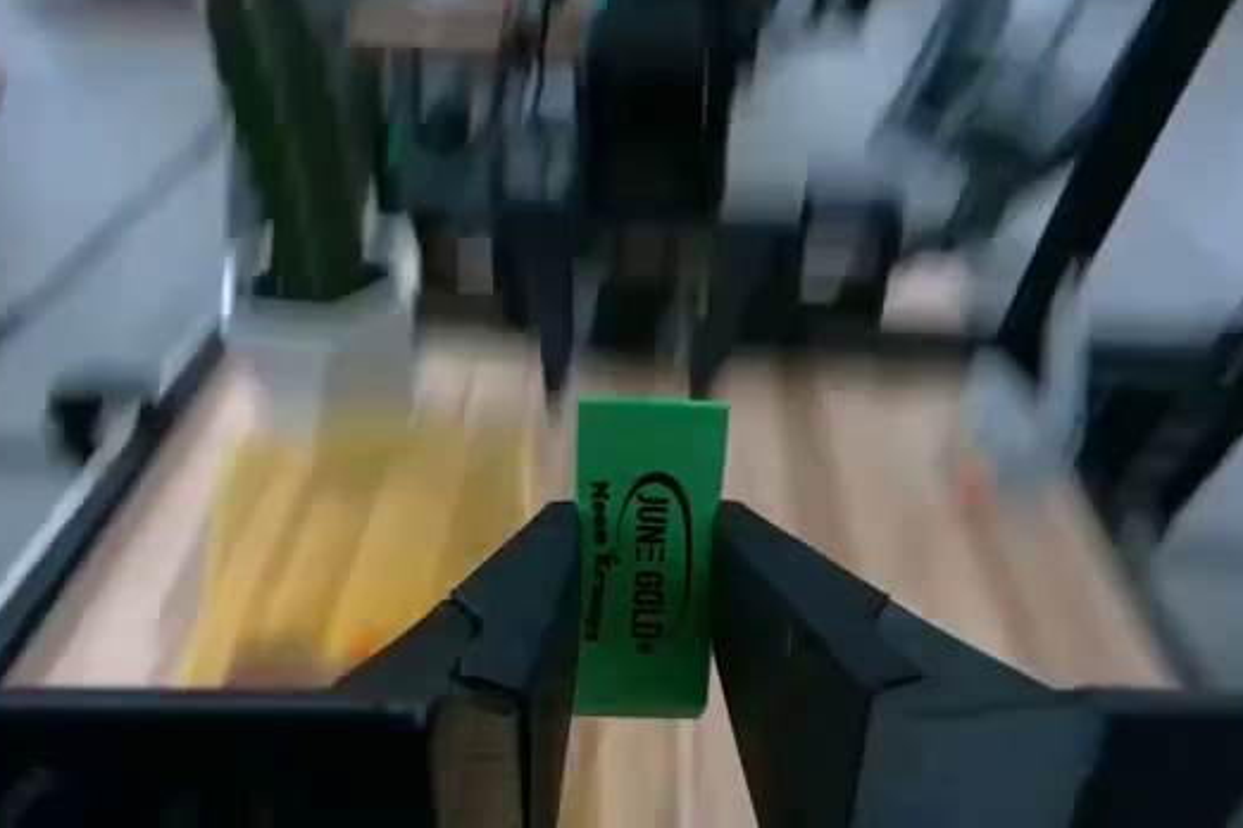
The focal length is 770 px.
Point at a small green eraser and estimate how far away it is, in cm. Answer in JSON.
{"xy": [651, 458], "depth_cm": 9.8}
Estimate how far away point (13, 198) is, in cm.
268.3
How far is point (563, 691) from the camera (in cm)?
8.4
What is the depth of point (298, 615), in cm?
50.1
